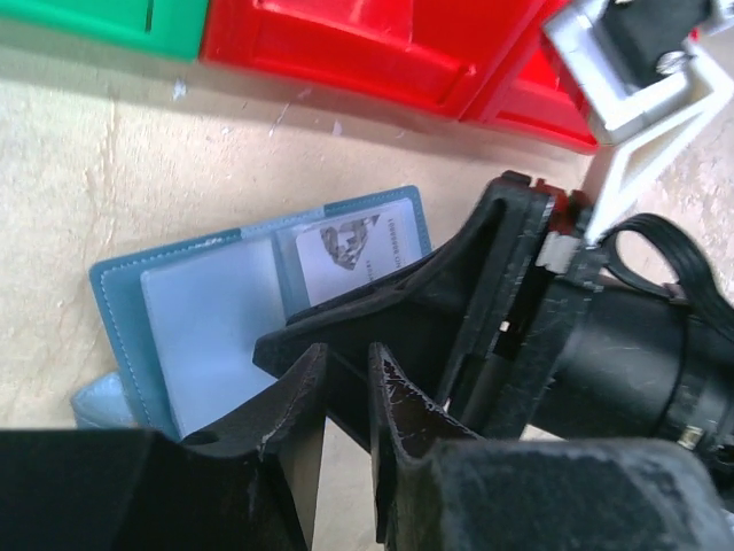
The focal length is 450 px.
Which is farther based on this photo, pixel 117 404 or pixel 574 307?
pixel 117 404

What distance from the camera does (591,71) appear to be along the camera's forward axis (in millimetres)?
117

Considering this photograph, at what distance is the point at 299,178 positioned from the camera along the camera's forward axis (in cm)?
20.7

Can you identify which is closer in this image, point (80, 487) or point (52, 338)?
point (80, 487)

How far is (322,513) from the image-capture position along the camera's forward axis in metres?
0.23

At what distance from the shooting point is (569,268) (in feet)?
0.36

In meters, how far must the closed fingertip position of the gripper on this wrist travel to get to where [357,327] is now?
0.01

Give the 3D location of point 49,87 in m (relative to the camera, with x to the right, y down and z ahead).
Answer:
(-0.113, -0.067, 0.154)

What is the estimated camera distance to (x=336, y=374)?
164 millimetres

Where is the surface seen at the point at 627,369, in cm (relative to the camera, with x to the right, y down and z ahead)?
(7.2, 2.5, 12.4)

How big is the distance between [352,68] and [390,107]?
2.25 inches

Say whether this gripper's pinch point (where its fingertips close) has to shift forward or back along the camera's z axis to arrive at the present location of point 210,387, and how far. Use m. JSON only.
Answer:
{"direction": "forward", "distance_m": 0.034}

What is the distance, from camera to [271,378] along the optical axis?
19.9cm

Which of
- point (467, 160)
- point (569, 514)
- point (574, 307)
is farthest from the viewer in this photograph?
point (467, 160)

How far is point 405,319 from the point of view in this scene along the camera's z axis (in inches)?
5.88

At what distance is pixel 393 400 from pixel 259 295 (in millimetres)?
114

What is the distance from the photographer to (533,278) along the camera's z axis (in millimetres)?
124

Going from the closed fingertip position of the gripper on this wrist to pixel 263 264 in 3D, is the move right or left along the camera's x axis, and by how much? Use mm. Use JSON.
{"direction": "left", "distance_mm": 39}

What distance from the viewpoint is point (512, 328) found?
132mm

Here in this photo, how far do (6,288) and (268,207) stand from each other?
100mm

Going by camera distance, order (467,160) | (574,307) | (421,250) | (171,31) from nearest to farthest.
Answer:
(574,307) → (171,31) → (421,250) → (467,160)

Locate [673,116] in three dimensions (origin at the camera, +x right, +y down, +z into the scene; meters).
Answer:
(0.075, -0.041, 0.110)

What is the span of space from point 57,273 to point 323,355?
0.355ft

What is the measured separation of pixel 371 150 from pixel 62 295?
14.8 centimetres

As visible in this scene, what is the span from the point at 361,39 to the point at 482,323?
11.6 cm

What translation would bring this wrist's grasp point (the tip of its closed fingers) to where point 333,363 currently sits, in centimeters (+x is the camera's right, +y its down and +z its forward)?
(-0.6, 0.6, 1.6)

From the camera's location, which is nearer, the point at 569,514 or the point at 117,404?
the point at 569,514
